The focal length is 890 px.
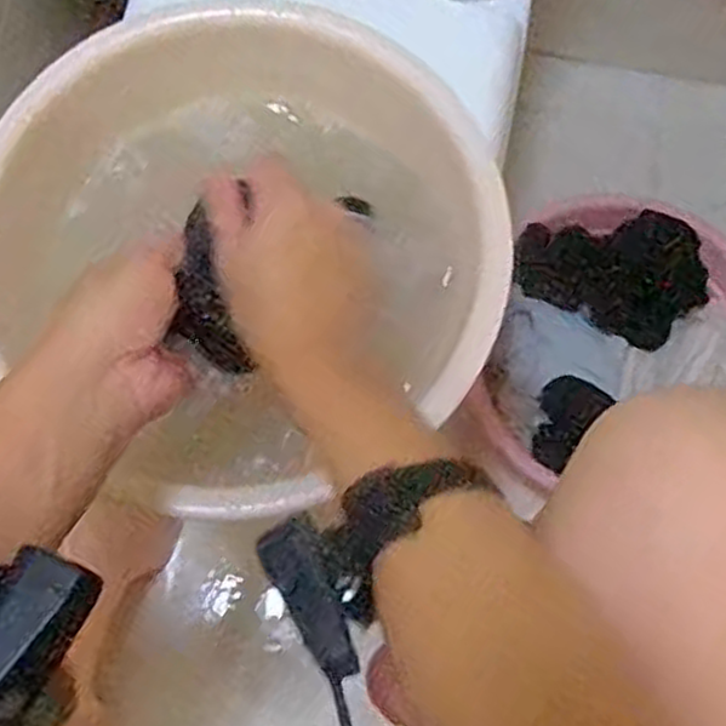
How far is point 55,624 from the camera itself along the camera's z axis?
0.344 meters

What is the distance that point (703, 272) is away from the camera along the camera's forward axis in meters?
1.036

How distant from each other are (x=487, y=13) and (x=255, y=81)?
0.258 meters

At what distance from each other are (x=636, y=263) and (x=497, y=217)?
1.801 ft

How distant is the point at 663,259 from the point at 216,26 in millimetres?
639

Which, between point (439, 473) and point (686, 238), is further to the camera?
point (686, 238)

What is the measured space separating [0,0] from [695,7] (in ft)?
2.947

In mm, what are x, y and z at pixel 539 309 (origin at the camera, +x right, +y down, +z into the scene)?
(217, -66, 1097)

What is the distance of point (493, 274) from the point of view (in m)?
0.562

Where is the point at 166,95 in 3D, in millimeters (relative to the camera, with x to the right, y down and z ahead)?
(-145, -198, 645)

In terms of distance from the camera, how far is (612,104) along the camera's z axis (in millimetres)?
1287

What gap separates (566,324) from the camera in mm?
1080

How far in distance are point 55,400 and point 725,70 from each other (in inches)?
44.58

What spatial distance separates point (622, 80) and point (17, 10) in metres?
0.818

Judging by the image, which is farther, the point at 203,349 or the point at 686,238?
the point at 686,238

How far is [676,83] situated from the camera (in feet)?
4.130

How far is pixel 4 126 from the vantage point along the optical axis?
592 mm

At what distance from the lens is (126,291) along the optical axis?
0.435 meters

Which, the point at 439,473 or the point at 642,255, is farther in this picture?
the point at 642,255

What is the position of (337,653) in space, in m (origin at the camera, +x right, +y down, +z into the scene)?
(-0.011, 0.124, 0.382)

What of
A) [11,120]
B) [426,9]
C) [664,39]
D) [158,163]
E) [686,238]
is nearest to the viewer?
[11,120]

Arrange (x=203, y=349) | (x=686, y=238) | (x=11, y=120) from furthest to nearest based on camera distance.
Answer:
(x=686, y=238)
(x=11, y=120)
(x=203, y=349)

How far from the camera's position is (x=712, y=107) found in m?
1.257
